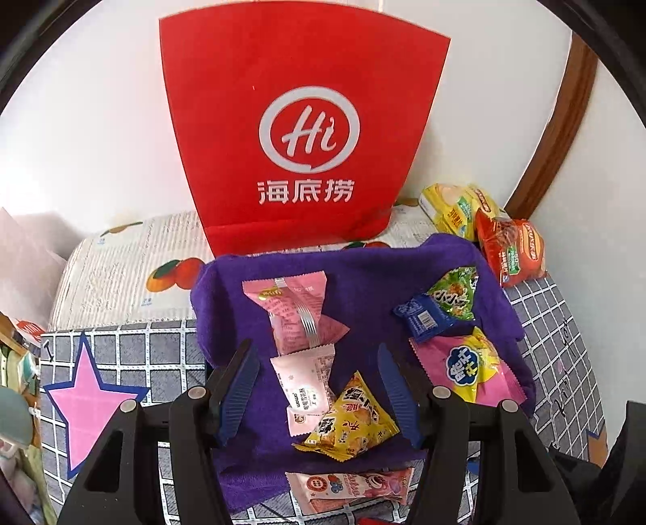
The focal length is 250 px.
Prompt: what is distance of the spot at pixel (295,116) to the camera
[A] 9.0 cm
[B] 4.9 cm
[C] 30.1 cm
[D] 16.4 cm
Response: D

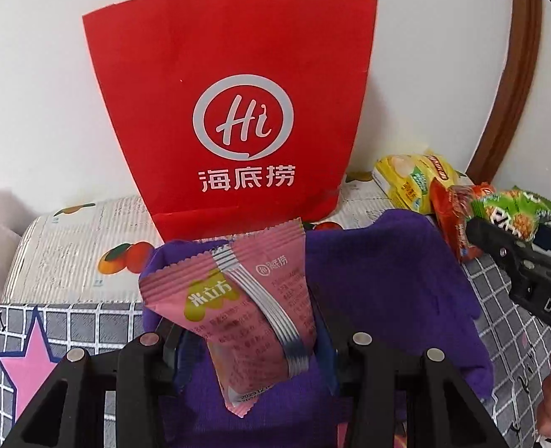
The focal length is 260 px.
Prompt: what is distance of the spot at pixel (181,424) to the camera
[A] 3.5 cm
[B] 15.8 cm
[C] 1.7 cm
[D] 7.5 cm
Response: B

